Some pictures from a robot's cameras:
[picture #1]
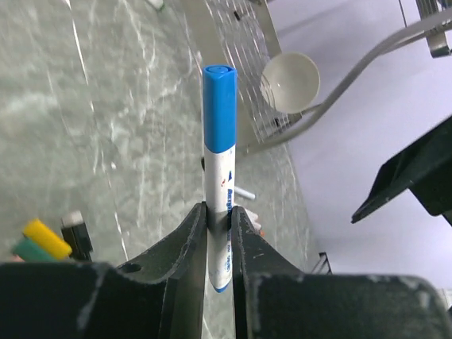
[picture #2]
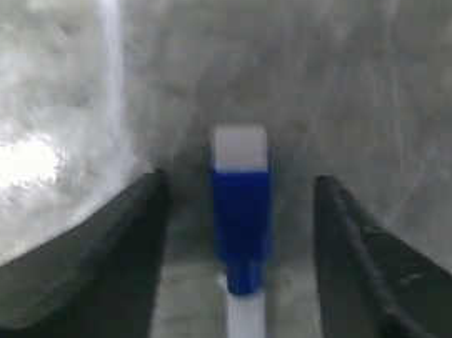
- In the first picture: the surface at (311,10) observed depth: 80 centimeters
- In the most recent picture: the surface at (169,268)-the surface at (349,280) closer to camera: the surface at (349,280)
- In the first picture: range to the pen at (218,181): 13 centimeters
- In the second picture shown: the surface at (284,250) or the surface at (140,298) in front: the surface at (140,298)
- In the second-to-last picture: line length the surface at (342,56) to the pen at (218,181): 76 centimeters
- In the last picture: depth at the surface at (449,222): 17 centimeters
